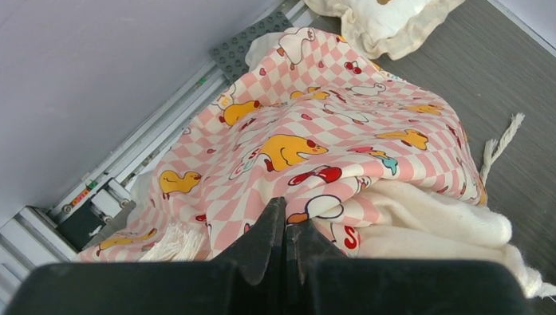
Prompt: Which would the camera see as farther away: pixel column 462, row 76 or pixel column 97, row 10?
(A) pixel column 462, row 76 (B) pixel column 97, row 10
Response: A

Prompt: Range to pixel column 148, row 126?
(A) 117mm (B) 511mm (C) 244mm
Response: B

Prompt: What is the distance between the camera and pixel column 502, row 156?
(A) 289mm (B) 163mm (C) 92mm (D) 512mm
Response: D

